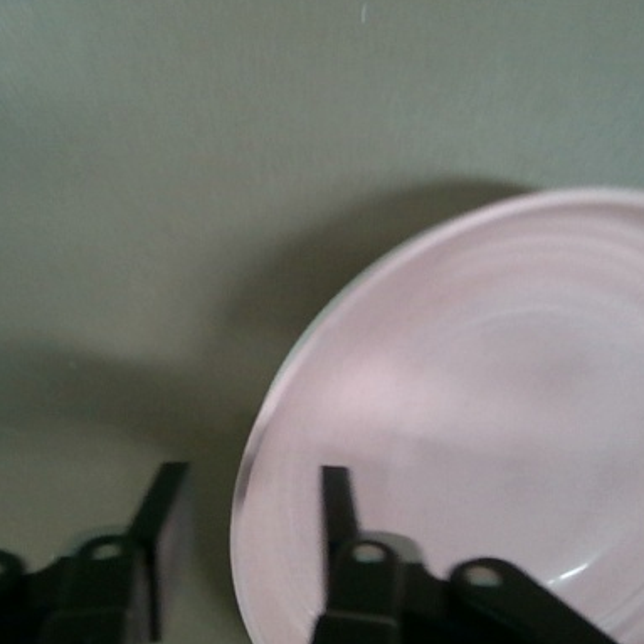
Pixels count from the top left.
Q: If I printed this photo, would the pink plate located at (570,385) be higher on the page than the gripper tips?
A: Yes.
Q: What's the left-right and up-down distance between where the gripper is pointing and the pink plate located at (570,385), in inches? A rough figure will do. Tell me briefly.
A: 4 inches to the right and 1 inch up, roughly.
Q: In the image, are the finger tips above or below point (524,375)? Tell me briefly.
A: The finger tips appear below point (524,375) in the image.
